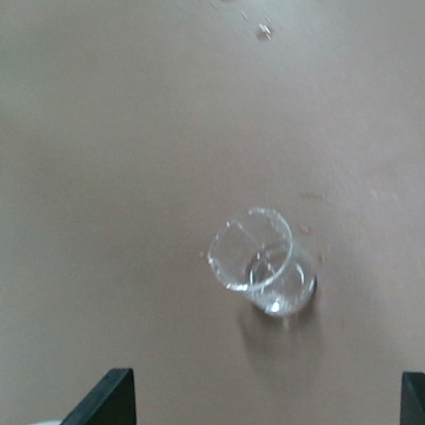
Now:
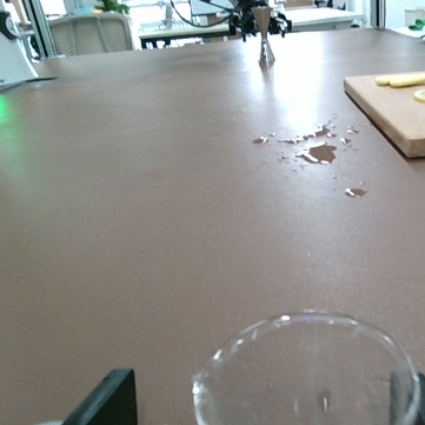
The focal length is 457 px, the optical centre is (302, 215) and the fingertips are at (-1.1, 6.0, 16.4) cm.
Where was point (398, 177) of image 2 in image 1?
[296, 3]
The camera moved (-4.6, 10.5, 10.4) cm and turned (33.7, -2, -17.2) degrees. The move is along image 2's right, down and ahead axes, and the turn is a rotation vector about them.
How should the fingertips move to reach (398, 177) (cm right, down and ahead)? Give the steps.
Same point in image 1: (296, 3)
Lens distortion: small
With the camera's turn undone = (296, 3) rotated by (-33.7, 2, 17.2) degrees = (331, 291)
Shift in y = 291 - 177 = 114 px
Pixels from centre = 291 - 215 = 76 px
Depth = (focal length × move down - pixels from centre × move ahead) / shift = (457 × 10.5 - 76 × 10.4) / 114 = (4798.5 - 790.4) / 114 = 4008.1 / 114 = 35.2 cm
Right of the camera = (x - centre x) × depth / focal length = (398 - 302) × 35.2 / 457 = 7.4 cm
Down from the camera = (y - centre y) × depth / focal length = (177 - 215) × 35.2 / 457 = -2.9 cm
Offset = (right, down, depth) - fingertips = (7.4, -2.9, 35.2) - (-1.1, 6.0, 16.4) = (8.5, -8.9, 18.8) cm
Between the fingers? no
